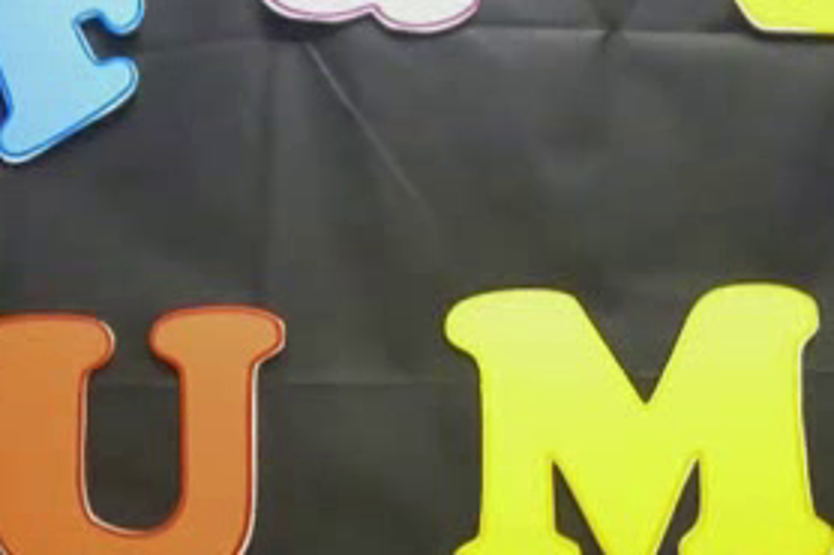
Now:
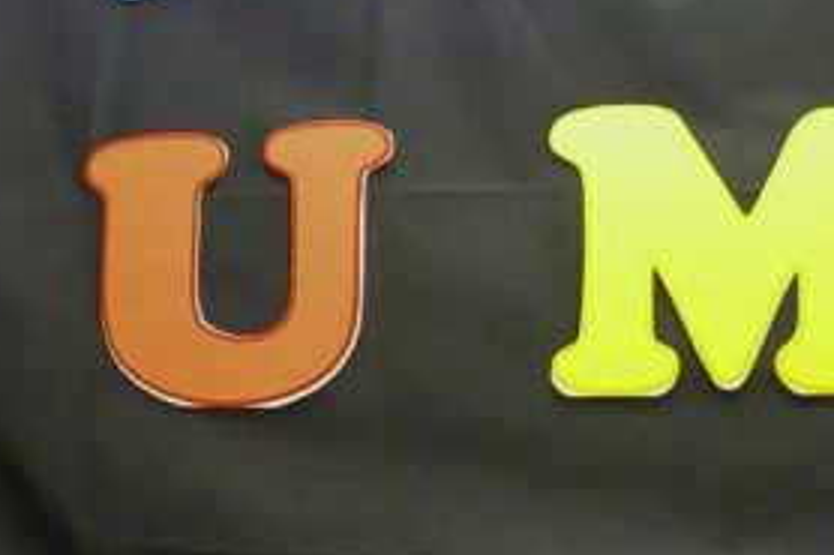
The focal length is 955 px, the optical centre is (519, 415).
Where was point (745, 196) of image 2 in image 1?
[644, 383]
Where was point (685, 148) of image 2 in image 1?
[584, 334]
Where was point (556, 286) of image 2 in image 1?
[454, 481]
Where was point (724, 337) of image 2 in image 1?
[626, 528]
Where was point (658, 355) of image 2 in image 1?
[560, 549]
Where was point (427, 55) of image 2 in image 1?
[319, 235]
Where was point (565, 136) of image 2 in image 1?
[461, 325]
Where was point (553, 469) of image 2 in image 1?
out of view
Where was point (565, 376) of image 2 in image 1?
out of view
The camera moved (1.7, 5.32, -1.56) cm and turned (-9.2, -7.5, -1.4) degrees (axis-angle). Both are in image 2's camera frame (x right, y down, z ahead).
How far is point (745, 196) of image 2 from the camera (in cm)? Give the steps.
Match in image 1: (644, 383)
Lens distortion: too large to triangulate
Depth: about 76.8 cm
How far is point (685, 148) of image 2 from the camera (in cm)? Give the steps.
Match in image 1: (584, 334)
Lens distortion: too large to triangulate
Depth: about 75.9 cm
